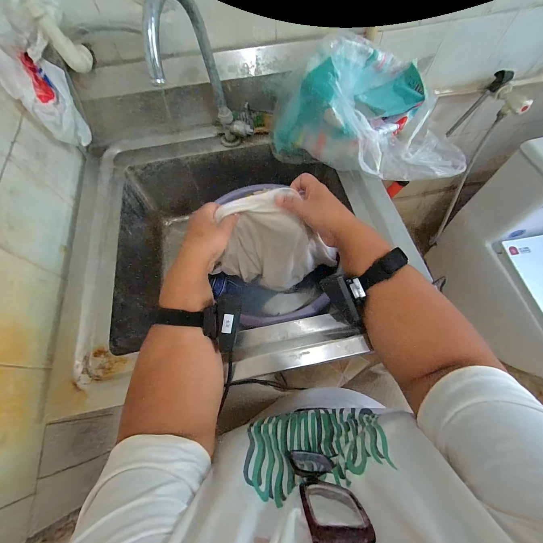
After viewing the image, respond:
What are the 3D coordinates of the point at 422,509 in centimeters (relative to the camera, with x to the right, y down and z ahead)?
(11.4, 18.0, 18.4)

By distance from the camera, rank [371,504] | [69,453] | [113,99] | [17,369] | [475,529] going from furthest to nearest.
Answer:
[113,99], [69,453], [17,369], [371,504], [475,529]

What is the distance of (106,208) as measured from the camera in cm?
46.9

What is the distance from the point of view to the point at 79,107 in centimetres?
46.2

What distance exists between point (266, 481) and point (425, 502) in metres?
0.139

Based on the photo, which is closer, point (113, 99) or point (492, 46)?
point (113, 99)

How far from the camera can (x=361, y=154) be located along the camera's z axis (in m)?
0.420

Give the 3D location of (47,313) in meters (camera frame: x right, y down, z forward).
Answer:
(-0.348, 0.065, 0.379)

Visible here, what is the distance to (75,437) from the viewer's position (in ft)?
1.213

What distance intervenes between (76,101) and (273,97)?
1.239 feet

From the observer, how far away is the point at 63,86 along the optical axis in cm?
40.7

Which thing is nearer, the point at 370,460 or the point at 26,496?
the point at 370,460

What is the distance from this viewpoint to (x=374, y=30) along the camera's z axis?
49.5cm

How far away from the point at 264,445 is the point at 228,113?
1.845ft

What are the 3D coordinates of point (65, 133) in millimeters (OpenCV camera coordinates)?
(-365, -244, 432)

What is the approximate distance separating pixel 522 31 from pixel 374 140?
19.81 inches

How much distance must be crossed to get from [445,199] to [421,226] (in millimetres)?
153

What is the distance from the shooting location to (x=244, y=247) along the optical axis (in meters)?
0.448

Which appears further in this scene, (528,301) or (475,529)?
(528,301)

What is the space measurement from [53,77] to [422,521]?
28.21 inches

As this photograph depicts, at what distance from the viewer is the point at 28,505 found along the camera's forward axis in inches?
12.32

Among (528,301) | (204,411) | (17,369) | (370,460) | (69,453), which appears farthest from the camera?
(528,301)

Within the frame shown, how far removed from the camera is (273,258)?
45.4 cm
